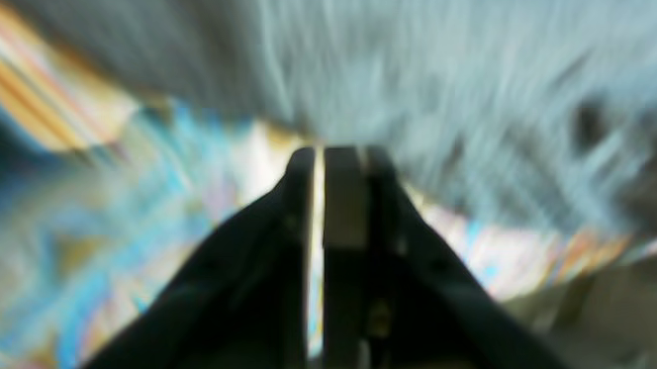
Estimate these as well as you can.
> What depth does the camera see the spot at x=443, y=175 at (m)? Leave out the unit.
0.198
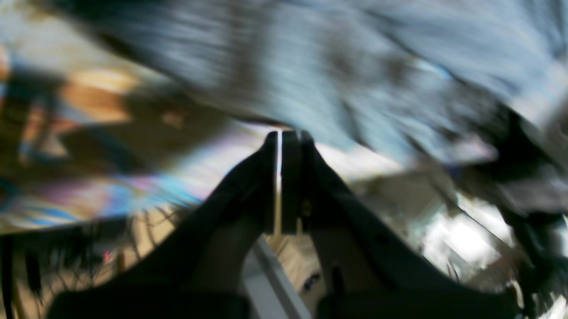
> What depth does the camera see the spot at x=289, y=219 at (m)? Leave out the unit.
0.096
